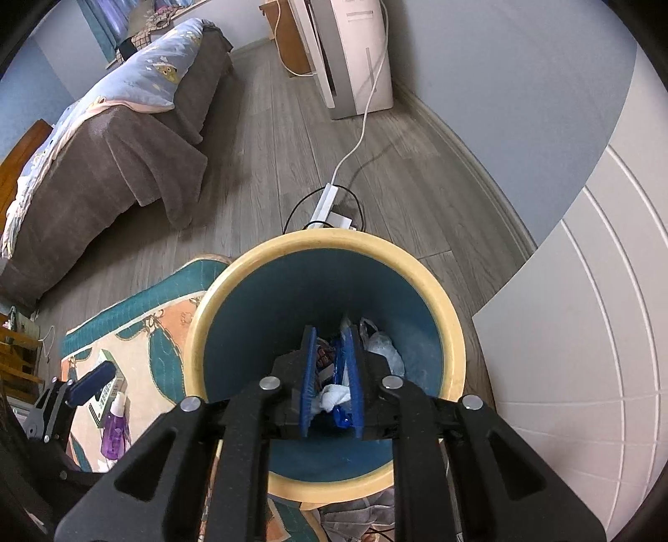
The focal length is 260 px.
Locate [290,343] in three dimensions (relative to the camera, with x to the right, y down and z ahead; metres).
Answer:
(-0.062, 0.110, 0.386)

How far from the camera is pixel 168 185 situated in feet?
2.025

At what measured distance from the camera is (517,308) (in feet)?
0.858

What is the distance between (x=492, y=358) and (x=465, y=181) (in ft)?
1.460

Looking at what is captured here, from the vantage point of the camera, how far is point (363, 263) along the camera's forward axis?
0.265 metres

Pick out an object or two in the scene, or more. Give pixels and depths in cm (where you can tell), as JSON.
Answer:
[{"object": "small box", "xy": [106, 395]}, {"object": "purple spray bottle", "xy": [113, 429]}, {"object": "trash bin", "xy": [326, 367], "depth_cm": 37.7}]

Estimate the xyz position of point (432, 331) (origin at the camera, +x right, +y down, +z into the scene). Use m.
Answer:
(0.095, 0.054, 0.222)

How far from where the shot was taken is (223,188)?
750mm

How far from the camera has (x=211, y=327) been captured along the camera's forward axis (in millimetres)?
241

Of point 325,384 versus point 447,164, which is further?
point 447,164

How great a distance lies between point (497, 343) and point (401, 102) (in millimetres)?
844

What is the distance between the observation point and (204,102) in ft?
2.957

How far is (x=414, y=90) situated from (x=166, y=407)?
3.245ft

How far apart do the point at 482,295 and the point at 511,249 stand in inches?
5.23

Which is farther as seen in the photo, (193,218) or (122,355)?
(193,218)

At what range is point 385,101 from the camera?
740mm

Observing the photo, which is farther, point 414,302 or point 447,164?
point 447,164

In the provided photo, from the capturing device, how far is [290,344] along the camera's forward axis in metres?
0.385
